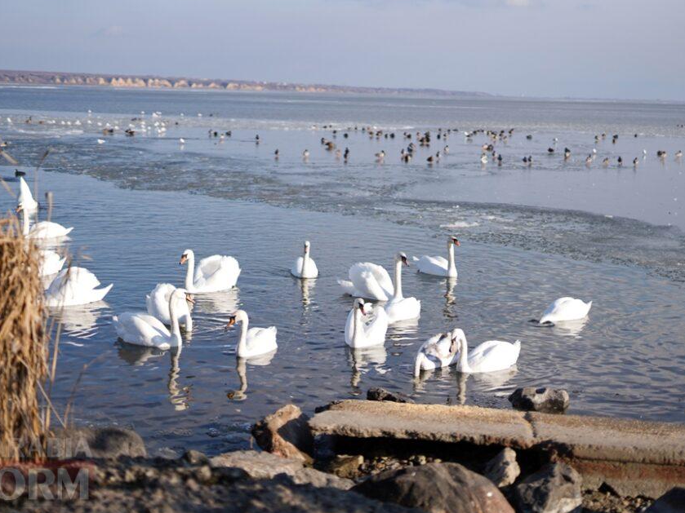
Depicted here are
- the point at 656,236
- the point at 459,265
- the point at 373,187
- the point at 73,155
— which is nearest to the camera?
the point at 459,265

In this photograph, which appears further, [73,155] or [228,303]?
[73,155]

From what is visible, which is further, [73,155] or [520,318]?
[73,155]

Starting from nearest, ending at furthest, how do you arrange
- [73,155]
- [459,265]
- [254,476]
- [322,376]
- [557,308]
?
1. [254,476]
2. [322,376]
3. [557,308]
4. [459,265]
5. [73,155]

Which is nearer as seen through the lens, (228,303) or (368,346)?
(368,346)

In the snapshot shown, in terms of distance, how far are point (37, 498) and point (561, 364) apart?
7669 millimetres

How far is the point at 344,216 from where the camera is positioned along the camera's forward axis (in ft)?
70.2

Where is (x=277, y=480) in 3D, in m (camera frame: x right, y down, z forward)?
(-0.44, 1.50, 5.89)

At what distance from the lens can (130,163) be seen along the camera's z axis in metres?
31.3

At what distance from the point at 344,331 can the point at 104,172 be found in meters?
18.2

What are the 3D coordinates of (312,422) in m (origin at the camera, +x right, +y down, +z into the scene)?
(-0.27, 1.50, 7.98)

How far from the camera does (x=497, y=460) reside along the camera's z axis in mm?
7531

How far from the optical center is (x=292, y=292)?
46.7 feet

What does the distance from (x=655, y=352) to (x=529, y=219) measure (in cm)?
1026

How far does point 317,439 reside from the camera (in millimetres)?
8286

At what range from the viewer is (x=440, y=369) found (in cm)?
1093

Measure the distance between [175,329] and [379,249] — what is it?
23.9 ft

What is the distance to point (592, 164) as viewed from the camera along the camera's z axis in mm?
37691

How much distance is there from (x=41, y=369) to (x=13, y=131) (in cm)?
4236

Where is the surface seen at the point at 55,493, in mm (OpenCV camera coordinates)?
(-1659, 1376, 5084)

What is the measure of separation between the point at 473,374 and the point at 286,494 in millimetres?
5723

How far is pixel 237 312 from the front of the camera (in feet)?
36.2

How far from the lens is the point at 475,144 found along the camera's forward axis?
49.1 m
